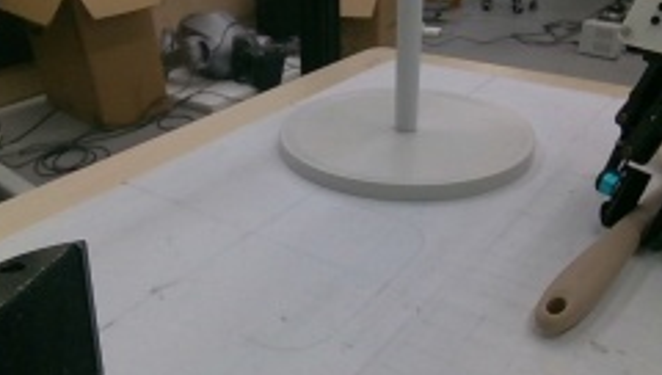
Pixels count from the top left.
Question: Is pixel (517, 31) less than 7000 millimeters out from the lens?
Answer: Yes

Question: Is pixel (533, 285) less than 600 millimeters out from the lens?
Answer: Yes

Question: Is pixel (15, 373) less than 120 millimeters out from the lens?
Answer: Yes

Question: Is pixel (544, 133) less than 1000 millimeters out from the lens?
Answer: Yes

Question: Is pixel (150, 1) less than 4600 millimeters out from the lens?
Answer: Yes

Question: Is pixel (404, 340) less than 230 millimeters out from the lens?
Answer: No

